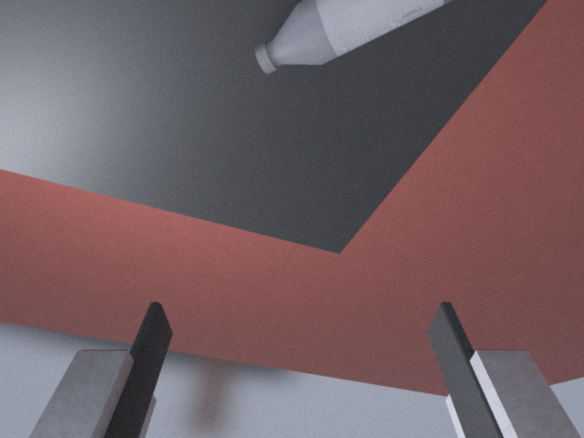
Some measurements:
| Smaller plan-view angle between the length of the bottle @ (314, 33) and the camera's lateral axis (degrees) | 28 |
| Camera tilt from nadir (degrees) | 50 |
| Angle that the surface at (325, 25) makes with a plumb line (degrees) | 69 |
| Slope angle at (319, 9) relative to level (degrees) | 48 |
